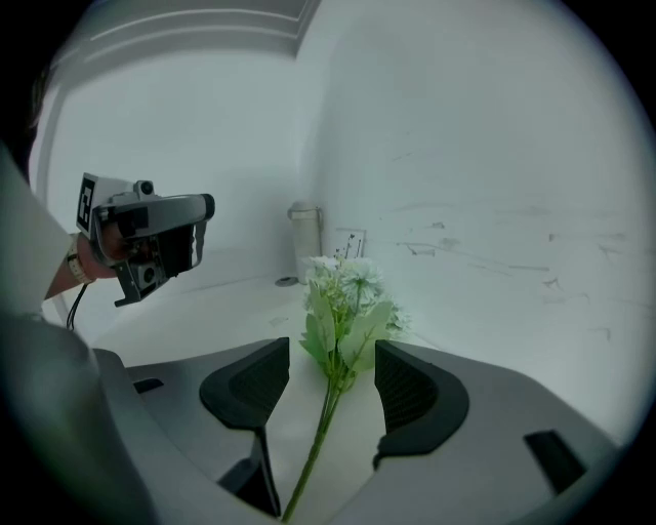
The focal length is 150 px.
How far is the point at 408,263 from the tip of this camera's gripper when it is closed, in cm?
15.3

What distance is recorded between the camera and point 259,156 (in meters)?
0.381

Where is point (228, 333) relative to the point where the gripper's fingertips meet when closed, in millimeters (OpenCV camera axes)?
(-164, 69, 114)

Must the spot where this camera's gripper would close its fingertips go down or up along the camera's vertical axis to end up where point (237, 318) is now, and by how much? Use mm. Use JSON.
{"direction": "down", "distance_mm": 56}

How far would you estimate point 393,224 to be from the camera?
206mm

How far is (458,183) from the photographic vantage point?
12.0cm

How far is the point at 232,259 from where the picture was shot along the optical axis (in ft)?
1.344

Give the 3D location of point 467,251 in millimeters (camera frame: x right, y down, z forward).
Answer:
(142, -10, 127)

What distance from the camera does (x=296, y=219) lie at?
353 mm

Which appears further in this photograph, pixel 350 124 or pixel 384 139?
pixel 350 124

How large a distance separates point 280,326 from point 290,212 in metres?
0.249

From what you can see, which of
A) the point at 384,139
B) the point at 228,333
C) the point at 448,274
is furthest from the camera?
the point at 228,333

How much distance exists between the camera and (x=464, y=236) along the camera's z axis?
0.128m

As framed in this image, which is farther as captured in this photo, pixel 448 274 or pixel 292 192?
pixel 292 192

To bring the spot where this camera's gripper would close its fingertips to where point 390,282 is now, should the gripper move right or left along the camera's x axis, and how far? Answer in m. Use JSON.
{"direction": "right", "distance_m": 0.101}

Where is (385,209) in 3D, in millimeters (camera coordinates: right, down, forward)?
(82, -75, 211)

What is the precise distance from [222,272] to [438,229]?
50.6 centimetres

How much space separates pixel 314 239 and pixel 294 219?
66 mm

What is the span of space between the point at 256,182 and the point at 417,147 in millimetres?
415

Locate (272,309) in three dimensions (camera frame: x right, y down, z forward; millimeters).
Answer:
(-116, 97, 296)

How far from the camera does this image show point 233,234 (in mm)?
396

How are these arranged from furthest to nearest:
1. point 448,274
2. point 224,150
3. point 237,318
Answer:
point 224,150 > point 237,318 > point 448,274

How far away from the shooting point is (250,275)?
447 millimetres

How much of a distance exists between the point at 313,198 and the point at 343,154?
158 millimetres

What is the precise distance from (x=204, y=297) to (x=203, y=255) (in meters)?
0.118

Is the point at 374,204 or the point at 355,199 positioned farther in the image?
the point at 355,199

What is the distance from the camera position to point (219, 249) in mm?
385
